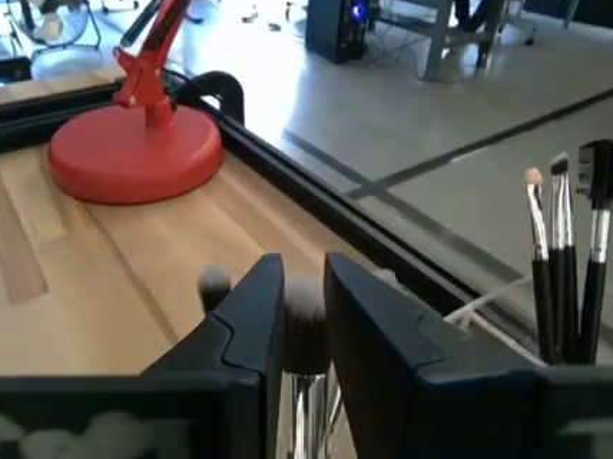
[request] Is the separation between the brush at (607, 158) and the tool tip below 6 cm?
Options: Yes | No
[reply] No
